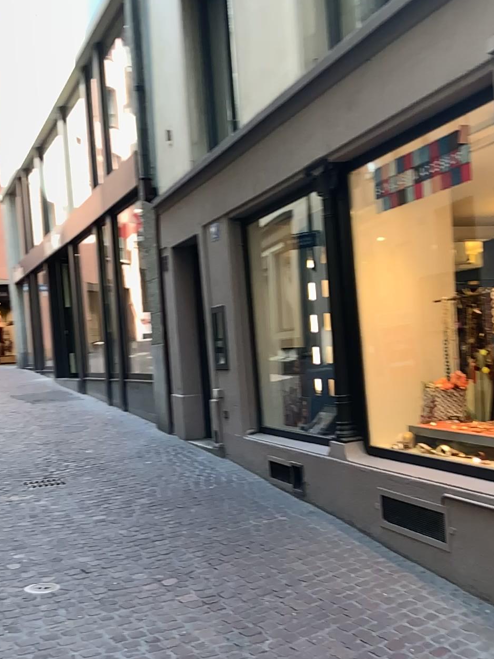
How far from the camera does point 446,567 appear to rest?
4.74m

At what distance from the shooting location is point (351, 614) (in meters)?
4.30

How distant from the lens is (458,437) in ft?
15.8

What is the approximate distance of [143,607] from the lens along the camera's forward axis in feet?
14.9

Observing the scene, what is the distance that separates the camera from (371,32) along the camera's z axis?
4.96 meters

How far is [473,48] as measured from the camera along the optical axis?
4.20m

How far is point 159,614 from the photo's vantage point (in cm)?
443
